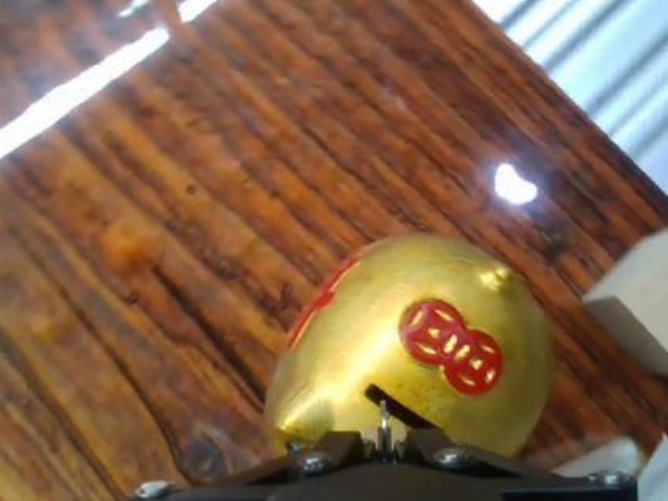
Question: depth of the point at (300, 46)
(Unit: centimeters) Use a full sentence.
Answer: In camera coordinates, the point at (300, 46) has a depth of 46.0 centimetres.

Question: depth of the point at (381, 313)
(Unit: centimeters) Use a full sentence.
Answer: The distance from the camera to the point at (381, 313) is 32.3 centimetres.

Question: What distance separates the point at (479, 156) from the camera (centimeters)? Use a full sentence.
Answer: The estimated depth of the point at (479, 156) from the camera is 45.1 centimetres.

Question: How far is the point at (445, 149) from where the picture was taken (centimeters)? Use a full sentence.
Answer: The point at (445, 149) is at a depth of 45.2 centimetres.

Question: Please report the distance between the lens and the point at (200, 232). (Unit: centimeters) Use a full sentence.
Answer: From the look of it, the point at (200, 232) is 44.3 centimetres from the camera.

